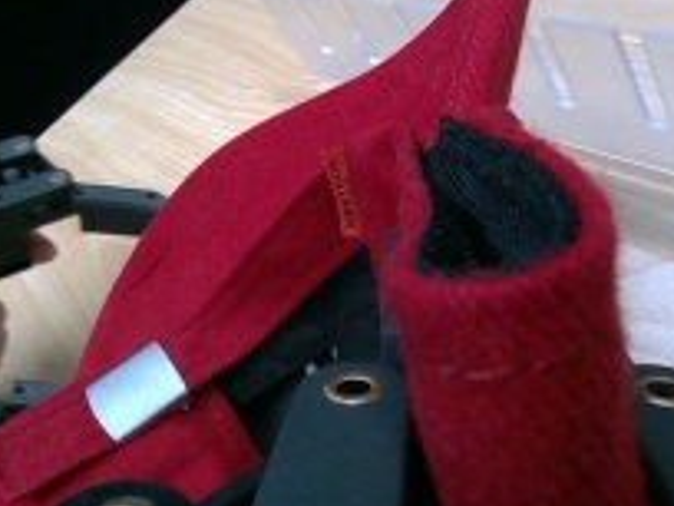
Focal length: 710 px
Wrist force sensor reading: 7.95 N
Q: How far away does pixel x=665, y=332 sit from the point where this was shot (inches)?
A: 8.5 inches
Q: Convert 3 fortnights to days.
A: 42 days
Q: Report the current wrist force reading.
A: 7.95 N
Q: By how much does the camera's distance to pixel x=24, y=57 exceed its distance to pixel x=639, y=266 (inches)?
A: 21.2 inches
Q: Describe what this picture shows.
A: A close-up of a red fabric cap with a silver strap clasp, among black gripper parts above a light wooden table with a clear plastic container behind.
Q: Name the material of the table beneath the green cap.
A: The cap is red; the table looks like light wood.
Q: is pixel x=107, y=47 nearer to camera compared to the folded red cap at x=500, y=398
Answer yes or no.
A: no
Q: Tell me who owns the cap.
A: I can't tell that from the photo.
